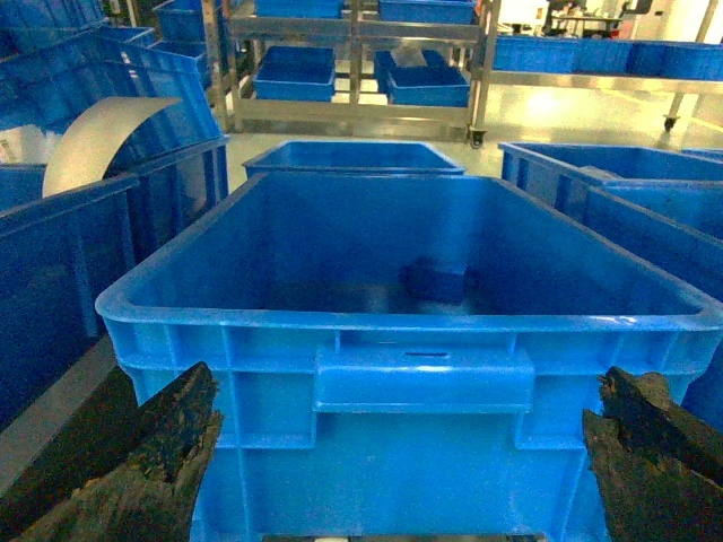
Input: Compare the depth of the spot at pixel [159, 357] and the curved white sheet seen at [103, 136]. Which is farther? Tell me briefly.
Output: Looks like the curved white sheet seen at [103, 136].
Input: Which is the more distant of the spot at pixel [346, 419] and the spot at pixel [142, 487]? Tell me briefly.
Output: the spot at pixel [346, 419]
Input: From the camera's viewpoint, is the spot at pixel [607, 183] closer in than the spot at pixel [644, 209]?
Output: No
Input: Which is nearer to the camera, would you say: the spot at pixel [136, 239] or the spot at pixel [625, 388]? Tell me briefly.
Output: Pretty sure it's the spot at pixel [625, 388].
